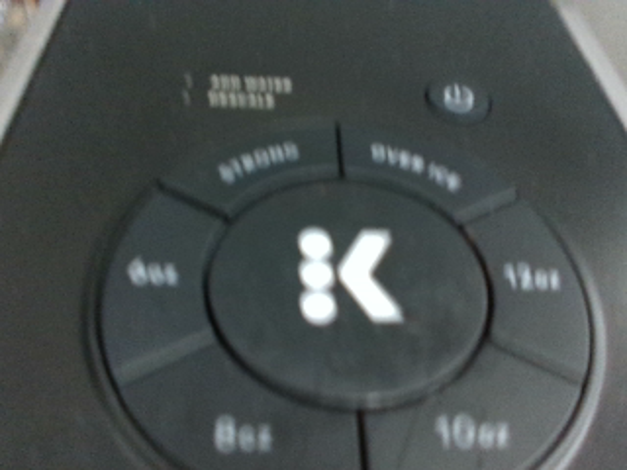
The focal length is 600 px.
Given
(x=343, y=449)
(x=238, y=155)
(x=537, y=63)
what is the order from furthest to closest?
1. (x=537, y=63)
2. (x=238, y=155)
3. (x=343, y=449)

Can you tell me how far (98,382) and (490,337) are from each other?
0.049 m

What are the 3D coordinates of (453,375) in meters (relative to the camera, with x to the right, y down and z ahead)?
(0.016, 0.018, 0.076)

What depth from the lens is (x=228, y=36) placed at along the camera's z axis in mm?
121

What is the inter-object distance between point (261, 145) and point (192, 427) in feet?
0.160

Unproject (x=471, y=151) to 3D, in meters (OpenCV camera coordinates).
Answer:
(0.026, -0.014, 0.105)

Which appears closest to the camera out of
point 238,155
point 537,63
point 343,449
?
point 343,449

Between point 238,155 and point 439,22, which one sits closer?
point 238,155

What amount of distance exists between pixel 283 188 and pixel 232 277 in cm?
1.8

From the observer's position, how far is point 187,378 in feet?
0.237

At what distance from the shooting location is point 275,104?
0.108 metres

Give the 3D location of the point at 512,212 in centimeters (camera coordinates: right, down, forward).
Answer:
(3.0, -0.3, 9.5)

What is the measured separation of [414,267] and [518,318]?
16mm

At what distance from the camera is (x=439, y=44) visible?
0.126 m

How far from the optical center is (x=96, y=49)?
0.115 metres

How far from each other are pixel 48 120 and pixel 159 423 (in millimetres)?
59

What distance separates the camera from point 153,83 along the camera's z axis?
0.110 m

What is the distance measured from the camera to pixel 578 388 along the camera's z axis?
0.250 feet

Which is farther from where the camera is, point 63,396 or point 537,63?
point 537,63

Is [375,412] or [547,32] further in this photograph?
[547,32]

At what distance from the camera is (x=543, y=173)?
0.103m

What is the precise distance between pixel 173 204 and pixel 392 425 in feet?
0.148

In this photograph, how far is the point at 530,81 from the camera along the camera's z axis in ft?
0.394
